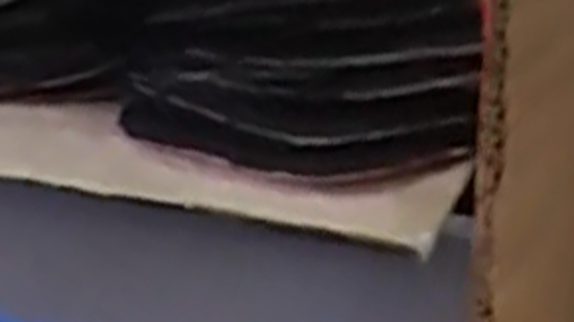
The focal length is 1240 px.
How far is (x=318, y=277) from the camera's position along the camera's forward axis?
80.2 cm

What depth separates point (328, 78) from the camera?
0.847m

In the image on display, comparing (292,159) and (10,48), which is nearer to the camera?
(292,159)

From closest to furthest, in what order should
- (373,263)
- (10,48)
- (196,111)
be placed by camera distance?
(373,263), (196,111), (10,48)

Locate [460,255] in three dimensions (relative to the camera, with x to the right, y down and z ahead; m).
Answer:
(0.104, 0.057, 0.769)

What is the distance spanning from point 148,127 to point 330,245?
0.183 m

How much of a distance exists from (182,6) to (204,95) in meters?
0.067

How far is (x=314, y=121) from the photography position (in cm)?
85.4

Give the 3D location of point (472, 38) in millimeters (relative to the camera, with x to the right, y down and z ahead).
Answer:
(119, -79, 807)

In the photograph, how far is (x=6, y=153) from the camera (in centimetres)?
85.5

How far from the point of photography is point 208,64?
88.6cm

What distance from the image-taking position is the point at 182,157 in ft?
2.785

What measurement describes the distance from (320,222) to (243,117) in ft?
0.415

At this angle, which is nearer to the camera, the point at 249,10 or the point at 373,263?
the point at 373,263

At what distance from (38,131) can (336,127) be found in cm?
21.5

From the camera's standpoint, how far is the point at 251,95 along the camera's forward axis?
867 millimetres

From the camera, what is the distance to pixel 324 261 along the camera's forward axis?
792 mm

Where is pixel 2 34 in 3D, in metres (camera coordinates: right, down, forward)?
(-0.240, -0.106, 1.027)

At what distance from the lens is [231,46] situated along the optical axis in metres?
0.865

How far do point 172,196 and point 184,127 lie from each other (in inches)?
3.29

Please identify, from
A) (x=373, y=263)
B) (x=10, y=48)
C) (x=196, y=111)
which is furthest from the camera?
(x=10, y=48)

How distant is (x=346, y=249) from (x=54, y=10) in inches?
14.07

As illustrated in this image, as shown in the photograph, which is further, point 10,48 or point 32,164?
point 10,48
